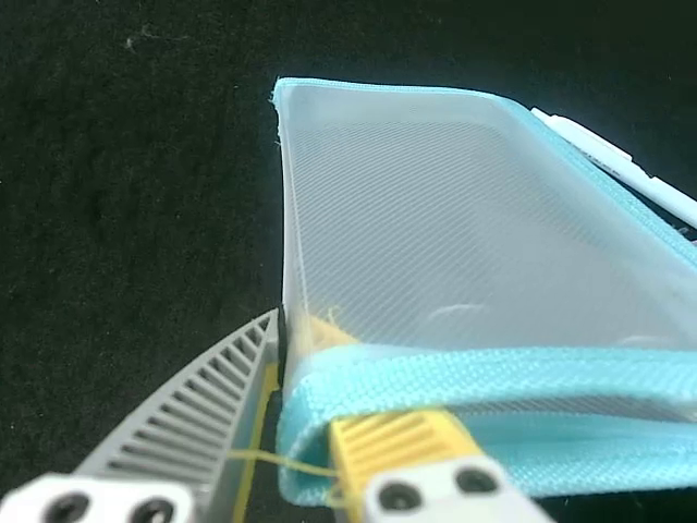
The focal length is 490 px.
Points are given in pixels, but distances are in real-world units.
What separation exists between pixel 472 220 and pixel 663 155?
0.485 feet

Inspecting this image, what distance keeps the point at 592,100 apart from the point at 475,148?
0.318 feet

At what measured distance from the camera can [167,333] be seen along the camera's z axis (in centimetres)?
24.3

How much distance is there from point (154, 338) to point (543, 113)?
241 millimetres

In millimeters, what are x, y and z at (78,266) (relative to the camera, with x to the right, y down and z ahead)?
(-130, 6, 250)

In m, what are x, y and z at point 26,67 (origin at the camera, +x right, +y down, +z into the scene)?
(-0.174, -0.105, 0.279)

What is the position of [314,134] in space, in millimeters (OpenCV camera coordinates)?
(-11, -58, 238)

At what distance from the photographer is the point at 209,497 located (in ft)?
0.253

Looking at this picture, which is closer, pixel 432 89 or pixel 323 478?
pixel 323 478

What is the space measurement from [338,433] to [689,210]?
10.42 inches

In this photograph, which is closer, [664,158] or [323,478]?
[323,478]

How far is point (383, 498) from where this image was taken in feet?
0.244

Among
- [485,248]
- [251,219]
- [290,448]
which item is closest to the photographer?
[290,448]

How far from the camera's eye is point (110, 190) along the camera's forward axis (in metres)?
0.261

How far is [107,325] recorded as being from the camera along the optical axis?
24.3 centimetres

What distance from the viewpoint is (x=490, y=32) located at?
29.3 cm

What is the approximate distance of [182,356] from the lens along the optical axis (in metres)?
0.240

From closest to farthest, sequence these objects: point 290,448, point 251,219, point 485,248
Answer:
point 290,448 < point 485,248 < point 251,219

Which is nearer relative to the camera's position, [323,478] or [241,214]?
[323,478]

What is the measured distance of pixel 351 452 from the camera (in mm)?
87

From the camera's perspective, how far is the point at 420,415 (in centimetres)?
9.2

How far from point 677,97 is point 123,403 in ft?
1.123

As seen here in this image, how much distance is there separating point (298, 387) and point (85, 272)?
193 millimetres
